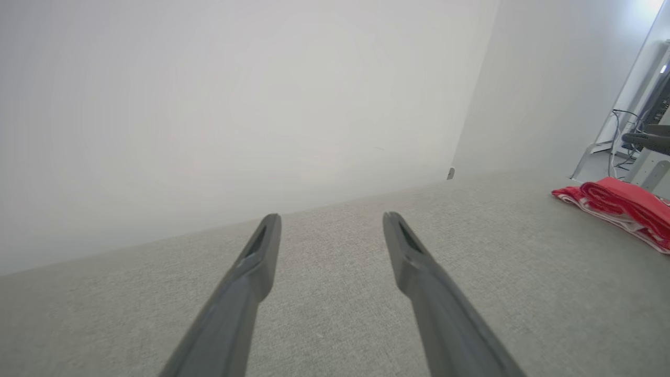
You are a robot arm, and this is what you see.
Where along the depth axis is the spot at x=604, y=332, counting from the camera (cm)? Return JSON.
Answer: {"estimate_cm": 18.4}
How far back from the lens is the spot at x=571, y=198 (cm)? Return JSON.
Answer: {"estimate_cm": 36.5}
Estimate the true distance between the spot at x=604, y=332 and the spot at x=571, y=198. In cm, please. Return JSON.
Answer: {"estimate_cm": 24.9}
